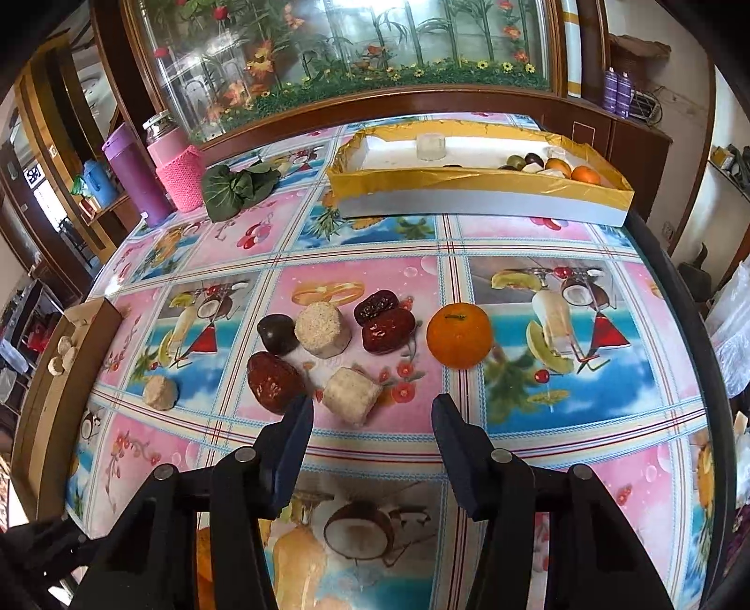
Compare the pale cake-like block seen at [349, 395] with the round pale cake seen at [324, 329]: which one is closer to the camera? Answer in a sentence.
Of the pale cake-like block seen at [349, 395] and the round pale cake seen at [324, 329], nearest the camera position is the pale cake-like block.
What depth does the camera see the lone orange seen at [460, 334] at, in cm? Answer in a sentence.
The lone orange seen at [460, 334] appears at a camera distance of 13.7 cm.
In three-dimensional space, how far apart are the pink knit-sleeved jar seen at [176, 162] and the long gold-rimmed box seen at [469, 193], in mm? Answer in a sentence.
Taking depth into account, the pink knit-sleeved jar seen at [176, 162] and the long gold-rimmed box seen at [469, 193] are 427 mm apart.
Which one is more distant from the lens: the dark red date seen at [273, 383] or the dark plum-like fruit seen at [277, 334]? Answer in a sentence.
Given the dark red date seen at [273, 383] and the dark plum-like fruit seen at [277, 334], the farther one from the lens is the dark plum-like fruit.
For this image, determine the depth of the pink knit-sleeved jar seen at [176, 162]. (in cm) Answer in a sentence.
Measured from the camera, the pink knit-sleeved jar seen at [176, 162] is 32.1 cm away.
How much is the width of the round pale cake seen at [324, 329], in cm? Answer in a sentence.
For the round pale cake seen at [324, 329], the width is 2.9 cm.
